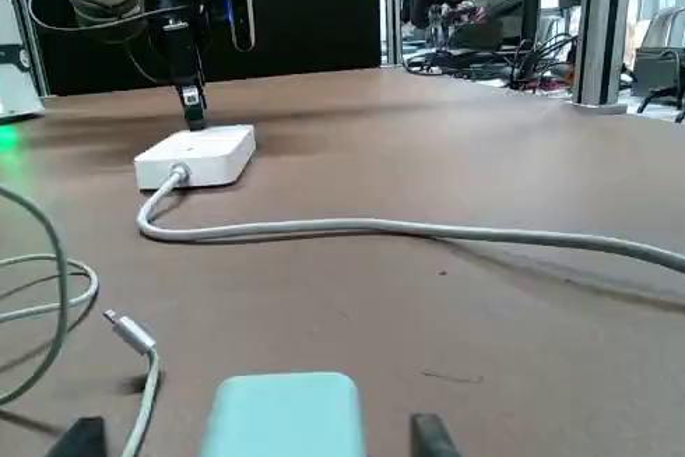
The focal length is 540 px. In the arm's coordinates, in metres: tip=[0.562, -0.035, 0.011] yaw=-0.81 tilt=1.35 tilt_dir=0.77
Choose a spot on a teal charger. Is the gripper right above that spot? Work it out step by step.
Teal charger: pixel (278, 445)
Spot straight below the gripper: (262, 422)
Gap right in the image: about 0.006 m
Gap up in the image: about -0.025 m
Image right, in the arm's axes = (cos(yaw), sin(yaw)) = (cos(-0.81), sin(-0.81)) = (0.689, -0.724)
Image up, in the arm's axes = (-sin(yaw), cos(yaw)) = (0.724, 0.689)
Move = gap right * image right + gap up * image up = 0.006 * (0.689, -0.724) + (-0.025) * (0.724, 0.689) = (-0.014, -0.022) m
Target = tip + move = (0.562, -0.035) + (-0.014, -0.022) = (0.548, -0.057) m
Distance to move = sqrt((-0.014)^2 + (-0.022)^2) = 0.026 m
Lined up (within 0.02 m)? 0.026 >= 0.02, so no
